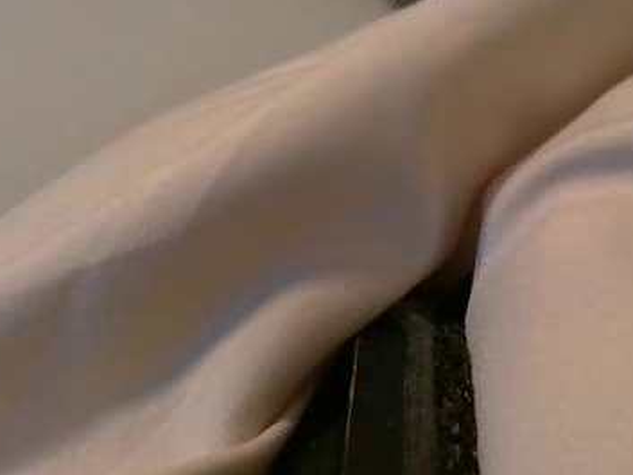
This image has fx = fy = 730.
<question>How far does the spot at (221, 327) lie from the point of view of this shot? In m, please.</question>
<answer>0.075 m</answer>
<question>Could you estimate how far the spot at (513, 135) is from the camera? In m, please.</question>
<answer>0.081 m</answer>
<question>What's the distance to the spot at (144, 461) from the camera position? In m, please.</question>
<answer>0.070 m</answer>
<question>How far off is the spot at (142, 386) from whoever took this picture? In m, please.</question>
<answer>0.076 m</answer>
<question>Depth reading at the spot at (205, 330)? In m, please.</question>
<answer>0.076 m</answer>
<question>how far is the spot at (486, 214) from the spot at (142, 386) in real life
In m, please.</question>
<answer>0.040 m</answer>
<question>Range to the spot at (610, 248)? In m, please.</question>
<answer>0.061 m</answer>
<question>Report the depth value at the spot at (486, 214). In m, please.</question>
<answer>0.076 m</answer>
